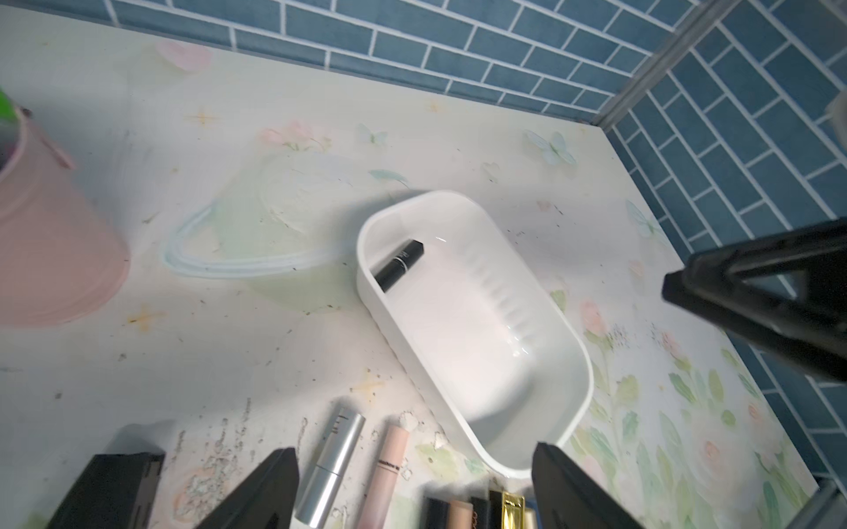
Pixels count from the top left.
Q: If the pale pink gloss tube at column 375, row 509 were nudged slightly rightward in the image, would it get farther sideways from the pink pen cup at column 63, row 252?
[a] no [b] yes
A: [b] yes
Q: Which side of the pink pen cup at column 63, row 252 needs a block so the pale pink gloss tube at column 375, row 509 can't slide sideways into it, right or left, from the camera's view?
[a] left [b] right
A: [b] right
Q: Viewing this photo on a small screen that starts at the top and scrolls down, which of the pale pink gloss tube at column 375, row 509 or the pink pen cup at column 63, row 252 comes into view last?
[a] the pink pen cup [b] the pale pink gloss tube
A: [b] the pale pink gloss tube
